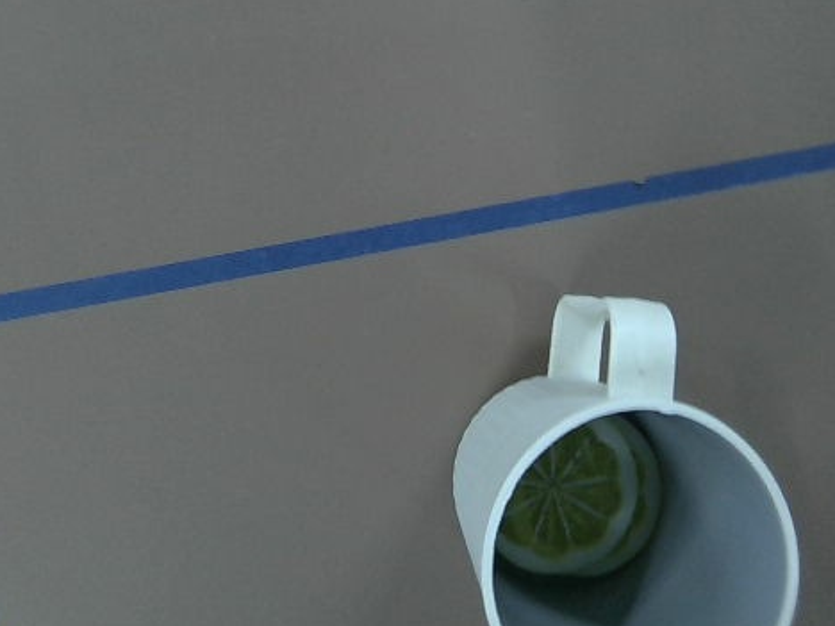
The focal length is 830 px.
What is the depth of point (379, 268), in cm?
31.5
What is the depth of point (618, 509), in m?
0.295
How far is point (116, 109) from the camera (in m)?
0.315
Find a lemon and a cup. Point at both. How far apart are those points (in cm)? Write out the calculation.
Lemon: at (580, 514), depth ≈ 29.4 cm
Cup: at (710, 582), depth ≈ 26.1 cm
Difference across the image ≈ 3.5 cm
Depth difference = 29.4 - 26.1 = 3.3 cm
Total distance = √(difference across the image² + depth difference²) = √(3.5² + 3.3²) = 4.8 cm
